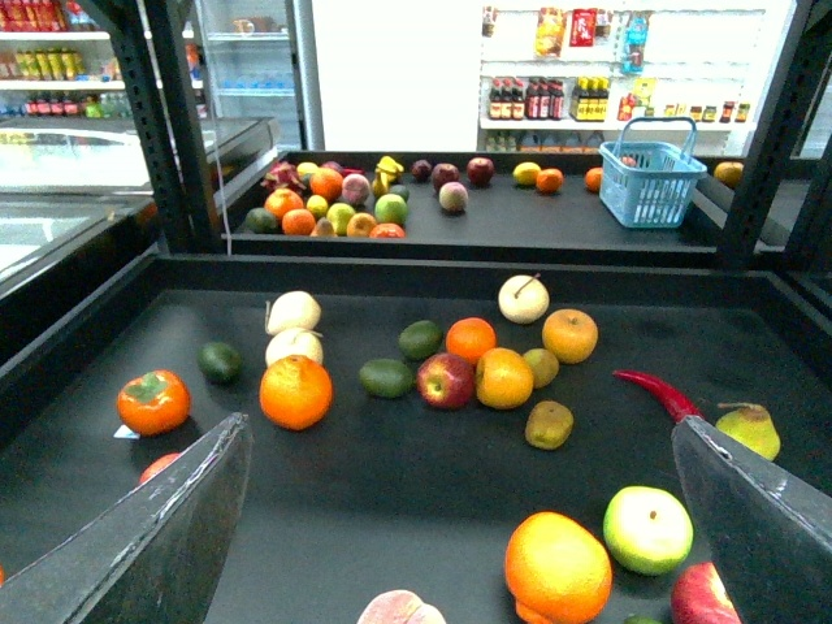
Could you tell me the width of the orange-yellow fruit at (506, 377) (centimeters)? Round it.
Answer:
about 8 centimeters
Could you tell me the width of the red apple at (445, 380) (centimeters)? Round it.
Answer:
about 8 centimeters
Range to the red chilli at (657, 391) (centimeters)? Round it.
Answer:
about 75 centimeters
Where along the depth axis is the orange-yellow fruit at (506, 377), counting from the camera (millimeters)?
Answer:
about 713 millimeters
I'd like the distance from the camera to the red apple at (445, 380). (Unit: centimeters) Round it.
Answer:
about 71 centimeters
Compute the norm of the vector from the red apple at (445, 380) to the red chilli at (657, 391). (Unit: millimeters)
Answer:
about 313 millimeters
